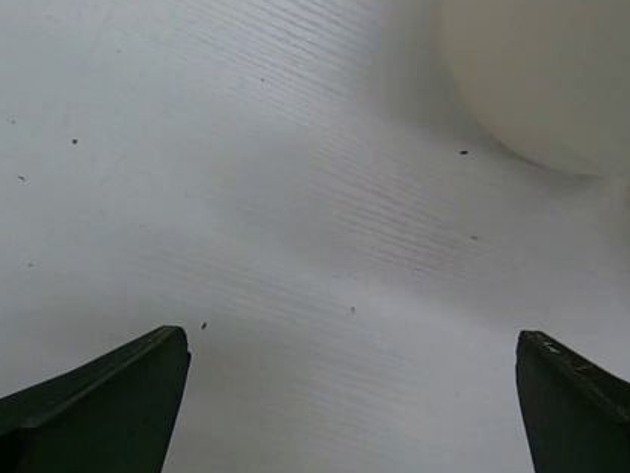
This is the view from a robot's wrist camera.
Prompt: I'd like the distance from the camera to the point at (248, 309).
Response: 0.300 m

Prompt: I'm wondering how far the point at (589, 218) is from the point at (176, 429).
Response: 0.246 m

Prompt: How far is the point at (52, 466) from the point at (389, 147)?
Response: 0.236 m

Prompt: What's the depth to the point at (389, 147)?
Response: 0.299 m

